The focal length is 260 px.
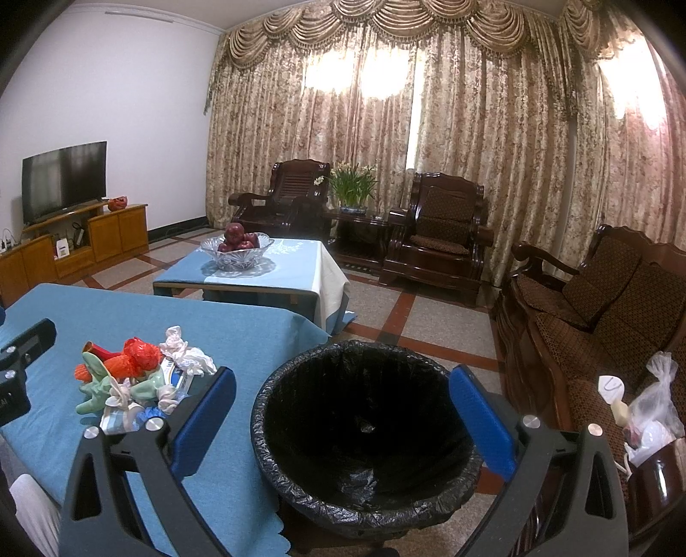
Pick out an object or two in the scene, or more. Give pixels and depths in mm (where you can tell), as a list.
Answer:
- tabletop [240,334]: 529 mm
- sofa [600,300]
- bin [365,506]

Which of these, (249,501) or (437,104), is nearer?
(249,501)

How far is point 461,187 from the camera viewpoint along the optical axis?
2.219 m

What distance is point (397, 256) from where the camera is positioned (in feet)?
6.635

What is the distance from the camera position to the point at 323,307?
0.842 metres

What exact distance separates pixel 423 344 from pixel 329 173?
213.0cm

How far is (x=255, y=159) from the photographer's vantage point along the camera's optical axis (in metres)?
3.069

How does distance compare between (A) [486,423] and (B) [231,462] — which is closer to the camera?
(A) [486,423]

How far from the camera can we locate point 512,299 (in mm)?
1341

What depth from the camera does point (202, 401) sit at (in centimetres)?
8.5

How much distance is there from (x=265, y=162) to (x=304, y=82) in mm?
1189

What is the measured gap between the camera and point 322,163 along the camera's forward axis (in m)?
2.654

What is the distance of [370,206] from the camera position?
2.734 meters

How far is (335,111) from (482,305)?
252.6cm

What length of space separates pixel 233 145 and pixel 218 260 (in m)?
3.264

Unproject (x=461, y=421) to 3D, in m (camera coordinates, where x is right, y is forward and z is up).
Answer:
(0.185, 0.346, -0.203)

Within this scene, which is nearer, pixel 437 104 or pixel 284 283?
pixel 284 283

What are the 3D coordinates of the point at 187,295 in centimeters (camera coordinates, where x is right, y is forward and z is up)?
(-50.9, 75.3, -1.2)
